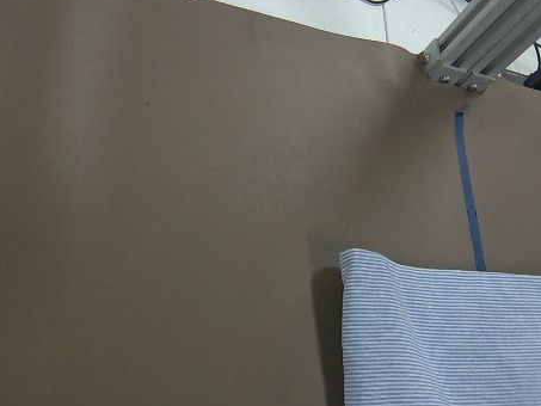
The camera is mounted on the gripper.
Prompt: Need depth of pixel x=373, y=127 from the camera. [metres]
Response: Around 0.471 m.

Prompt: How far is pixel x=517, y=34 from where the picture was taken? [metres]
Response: Around 0.463 m.

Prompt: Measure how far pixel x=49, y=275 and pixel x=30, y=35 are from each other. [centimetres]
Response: Around 17.7 cm.

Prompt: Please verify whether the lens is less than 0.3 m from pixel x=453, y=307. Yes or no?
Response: No.

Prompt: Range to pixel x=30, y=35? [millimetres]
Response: Around 396 mm.

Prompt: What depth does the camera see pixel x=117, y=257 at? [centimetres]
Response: Around 34.9 cm.

